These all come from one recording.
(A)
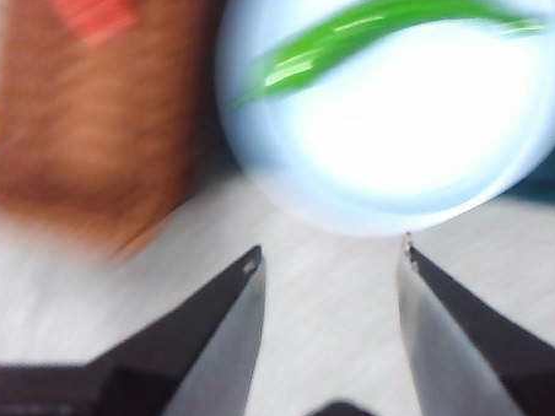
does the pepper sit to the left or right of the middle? right
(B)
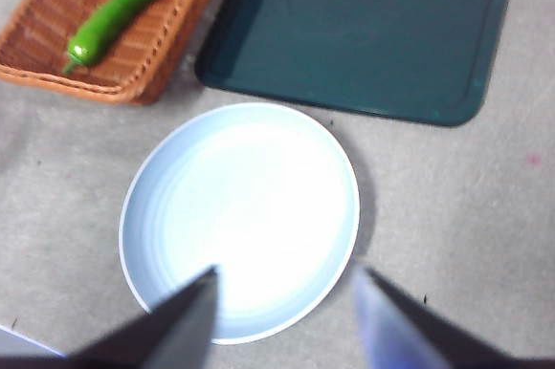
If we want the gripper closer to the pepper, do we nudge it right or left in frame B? left
